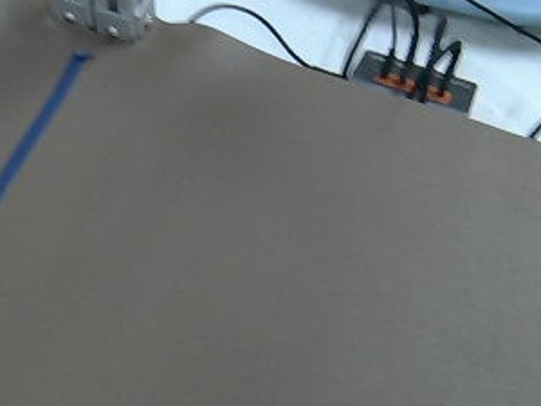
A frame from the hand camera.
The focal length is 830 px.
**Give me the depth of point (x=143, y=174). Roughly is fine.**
52 cm

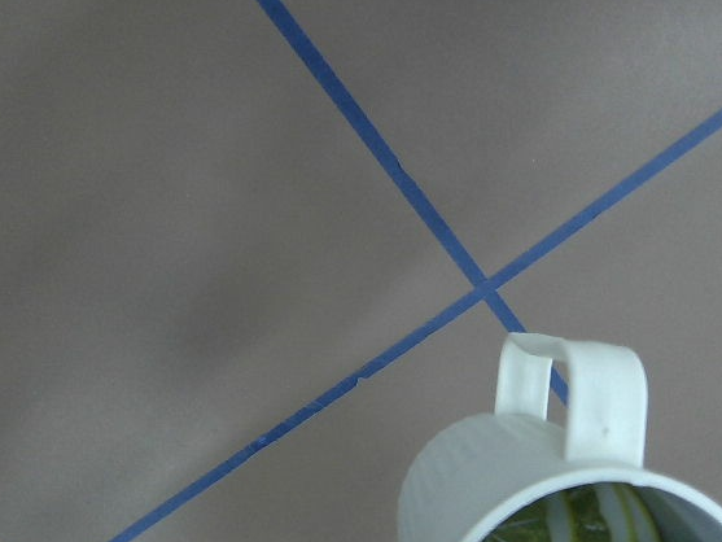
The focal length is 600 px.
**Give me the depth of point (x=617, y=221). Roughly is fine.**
37 cm

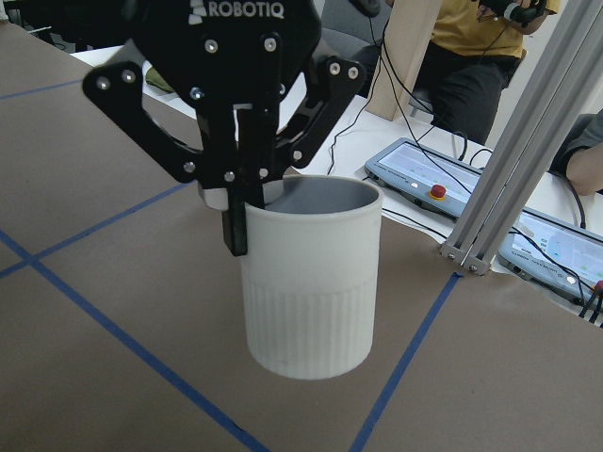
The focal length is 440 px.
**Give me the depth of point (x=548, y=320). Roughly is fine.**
56 cm

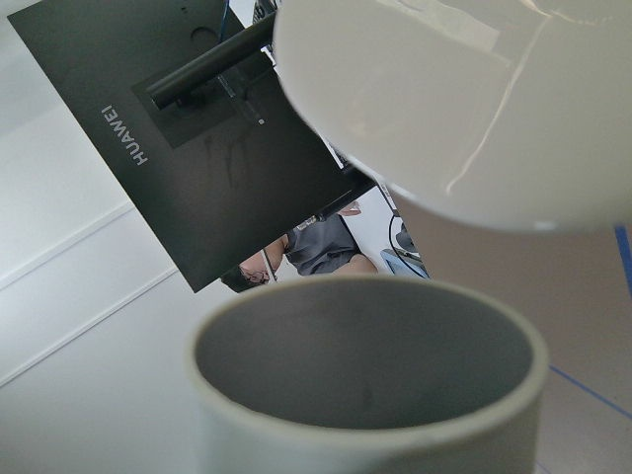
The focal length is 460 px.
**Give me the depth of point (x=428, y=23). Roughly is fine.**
9 cm

